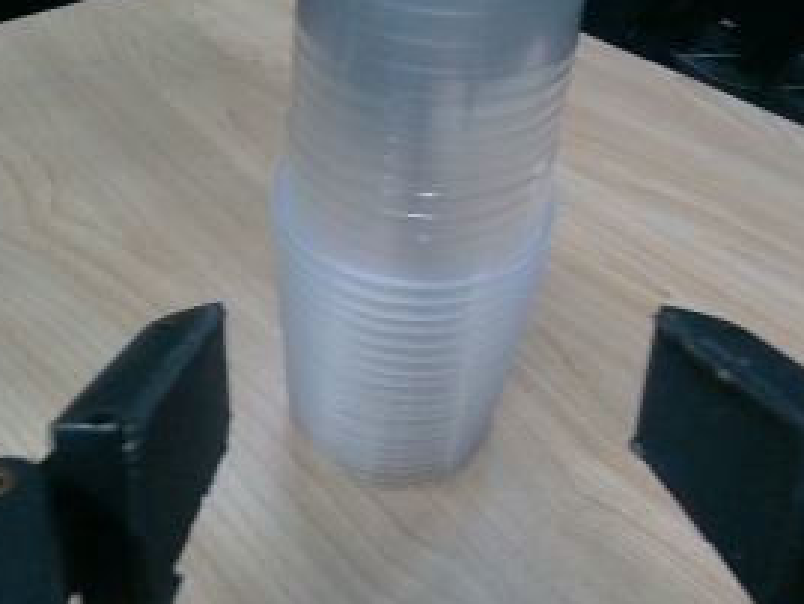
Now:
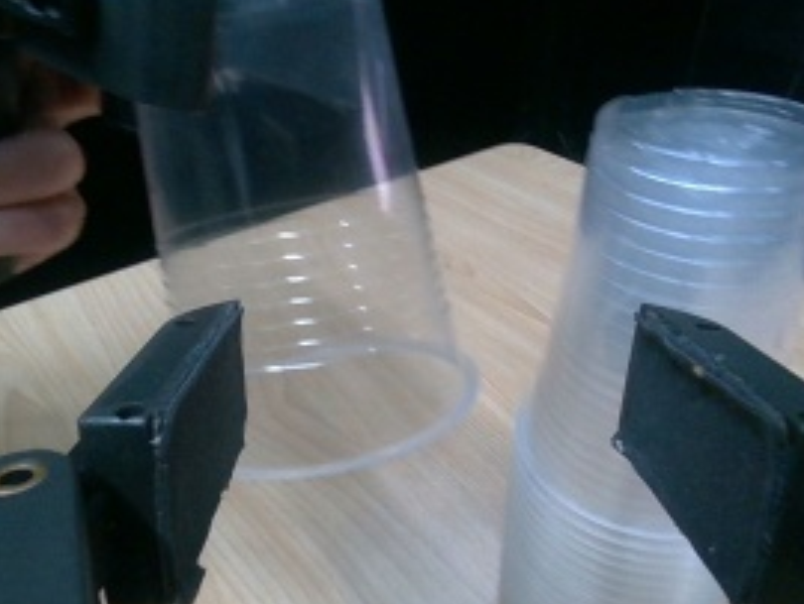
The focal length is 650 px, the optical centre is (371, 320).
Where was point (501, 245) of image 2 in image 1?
hidden
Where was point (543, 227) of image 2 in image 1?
hidden
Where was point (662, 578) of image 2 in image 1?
[447, 341]
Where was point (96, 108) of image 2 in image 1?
out of view
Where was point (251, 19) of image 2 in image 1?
out of view
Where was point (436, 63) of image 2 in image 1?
out of view
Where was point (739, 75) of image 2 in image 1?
out of view
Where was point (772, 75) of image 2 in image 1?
out of view
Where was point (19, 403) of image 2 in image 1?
out of view
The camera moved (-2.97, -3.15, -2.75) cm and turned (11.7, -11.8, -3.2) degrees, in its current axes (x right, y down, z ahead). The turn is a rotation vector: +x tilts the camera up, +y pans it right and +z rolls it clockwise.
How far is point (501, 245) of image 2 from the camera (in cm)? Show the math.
In image 1: hidden, so can't triangulate
Estimated depth ≈ 46.9 cm
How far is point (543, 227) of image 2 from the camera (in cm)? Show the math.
In image 1: hidden, so can't triangulate
Estimated depth ≈ 48.8 cm
